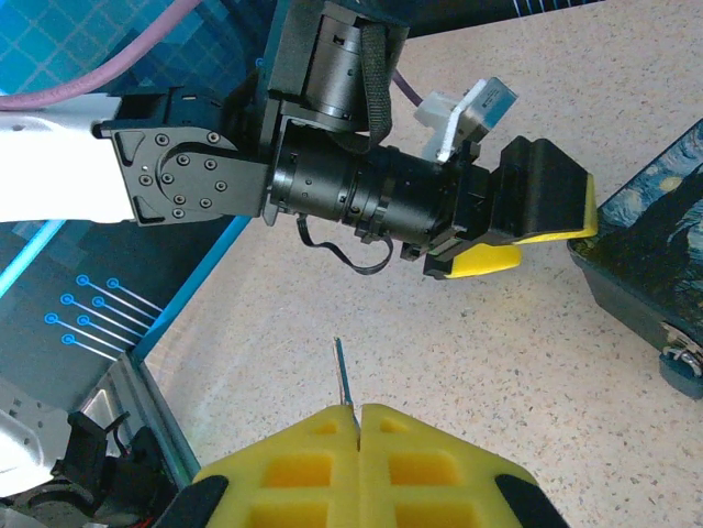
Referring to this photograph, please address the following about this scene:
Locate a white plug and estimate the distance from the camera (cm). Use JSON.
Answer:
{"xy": [456, 114], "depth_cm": 28.3}

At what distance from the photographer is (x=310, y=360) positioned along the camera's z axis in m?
0.465

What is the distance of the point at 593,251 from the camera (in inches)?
10.09

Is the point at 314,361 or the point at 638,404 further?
the point at 314,361

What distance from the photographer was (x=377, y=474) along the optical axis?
6.4 centimetres

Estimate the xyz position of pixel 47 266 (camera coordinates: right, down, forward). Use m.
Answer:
(-0.462, -0.003, 0.644)

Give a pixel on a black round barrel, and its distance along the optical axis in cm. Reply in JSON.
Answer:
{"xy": [363, 188], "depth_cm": 25.9}

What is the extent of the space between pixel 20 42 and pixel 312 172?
1.879ft

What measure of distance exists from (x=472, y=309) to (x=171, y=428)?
408 millimetres

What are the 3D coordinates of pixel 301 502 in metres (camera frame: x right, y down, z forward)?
(-0.007, 0.032, 0.059)

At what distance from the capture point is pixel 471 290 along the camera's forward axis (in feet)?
1.285

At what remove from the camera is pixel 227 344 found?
0.571 m

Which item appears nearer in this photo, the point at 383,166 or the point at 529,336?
the point at 383,166

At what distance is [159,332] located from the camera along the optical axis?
73.5 cm

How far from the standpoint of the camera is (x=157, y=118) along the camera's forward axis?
22.3cm

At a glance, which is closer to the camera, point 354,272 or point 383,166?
point 383,166

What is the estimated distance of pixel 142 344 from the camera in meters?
0.739

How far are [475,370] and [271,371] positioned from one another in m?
0.241

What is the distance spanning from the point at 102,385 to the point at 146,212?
2.009 ft
